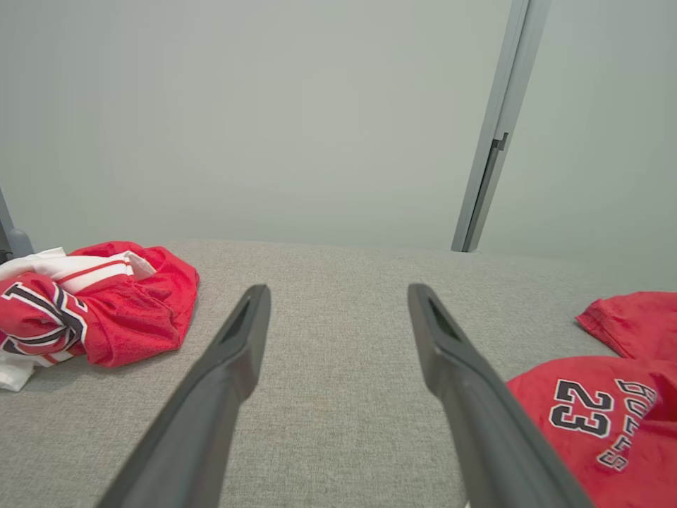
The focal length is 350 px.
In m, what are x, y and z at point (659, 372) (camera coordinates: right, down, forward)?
(0.207, 0.077, 0.213)

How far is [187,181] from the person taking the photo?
2.254ft

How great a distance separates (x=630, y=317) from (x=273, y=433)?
0.319 m

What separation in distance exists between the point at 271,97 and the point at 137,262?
455mm

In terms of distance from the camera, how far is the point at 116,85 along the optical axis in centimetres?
59.8

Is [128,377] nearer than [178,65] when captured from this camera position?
Yes

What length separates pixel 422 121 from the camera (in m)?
0.659

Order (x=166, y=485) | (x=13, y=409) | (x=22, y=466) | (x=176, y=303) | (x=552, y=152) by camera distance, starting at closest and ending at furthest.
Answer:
(x=166, y=485), (x=22, y=466), (x=13, y=409), (x=176, y=303), (x=552, y=152)

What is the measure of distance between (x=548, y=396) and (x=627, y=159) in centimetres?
73.5

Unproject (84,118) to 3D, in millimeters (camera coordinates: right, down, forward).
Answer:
(-459, -245, 619)

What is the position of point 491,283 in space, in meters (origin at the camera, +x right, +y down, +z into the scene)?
(0.173, 0.034, 0.393)

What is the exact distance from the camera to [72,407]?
0.222 meters

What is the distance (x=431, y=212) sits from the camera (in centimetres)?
74.8

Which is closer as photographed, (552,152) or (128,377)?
(128,377)

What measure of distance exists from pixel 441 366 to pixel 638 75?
2.840ft

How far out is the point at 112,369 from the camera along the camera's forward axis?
0.250m

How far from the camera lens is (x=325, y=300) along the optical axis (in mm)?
337

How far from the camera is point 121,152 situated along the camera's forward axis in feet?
2.139

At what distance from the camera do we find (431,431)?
0.221 metres

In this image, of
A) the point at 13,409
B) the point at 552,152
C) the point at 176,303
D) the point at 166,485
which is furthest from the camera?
the point at 552,152

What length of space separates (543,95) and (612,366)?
607mm

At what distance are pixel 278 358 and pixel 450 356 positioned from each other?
21.0cm

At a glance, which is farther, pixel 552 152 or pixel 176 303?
pixel 552 152
